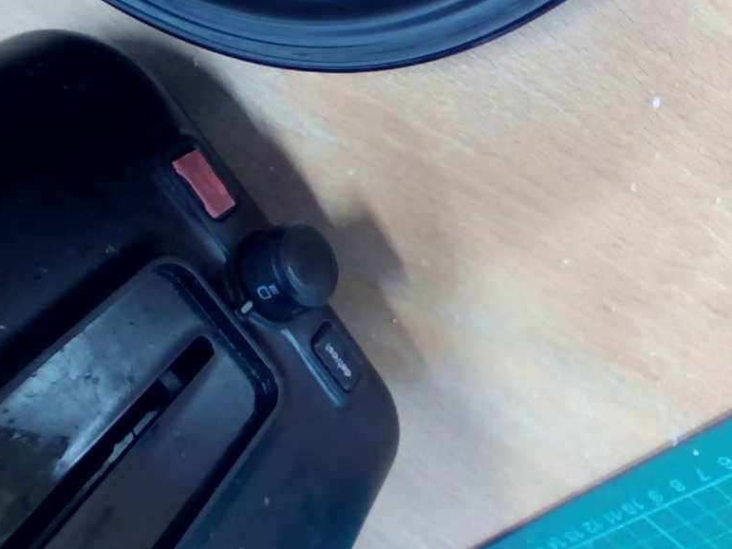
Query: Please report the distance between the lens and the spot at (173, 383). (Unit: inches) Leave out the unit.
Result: 9.4
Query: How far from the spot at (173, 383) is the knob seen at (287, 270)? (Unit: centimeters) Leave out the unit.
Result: 5.6
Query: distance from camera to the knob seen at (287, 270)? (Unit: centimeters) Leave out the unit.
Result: 26.3
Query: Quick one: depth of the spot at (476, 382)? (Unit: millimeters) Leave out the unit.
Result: 355
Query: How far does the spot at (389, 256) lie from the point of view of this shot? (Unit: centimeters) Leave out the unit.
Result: 33.6
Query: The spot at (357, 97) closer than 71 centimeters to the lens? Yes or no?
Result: Yes.
